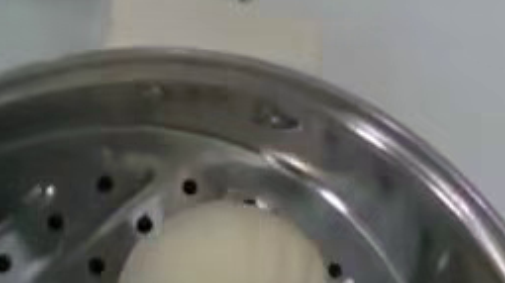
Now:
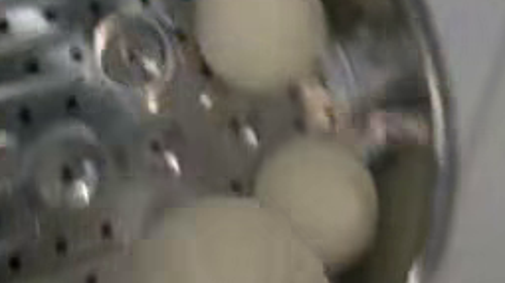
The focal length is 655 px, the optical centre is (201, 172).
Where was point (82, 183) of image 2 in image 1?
out of view
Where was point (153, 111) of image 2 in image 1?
out of view
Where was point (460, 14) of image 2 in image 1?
[463, 15]
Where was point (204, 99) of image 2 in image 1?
out of view
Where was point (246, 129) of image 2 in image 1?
out of view
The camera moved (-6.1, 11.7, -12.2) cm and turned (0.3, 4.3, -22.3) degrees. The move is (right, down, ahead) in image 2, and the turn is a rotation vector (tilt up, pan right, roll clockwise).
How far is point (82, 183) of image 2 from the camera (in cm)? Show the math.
In image 1: out of view, so can't triangulate
Estimated depth ≈ 34.5 cm
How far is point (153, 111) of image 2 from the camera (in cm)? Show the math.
In image 1: out of view, so can't triangulate
Estimated depth ≈ 36.3 cm
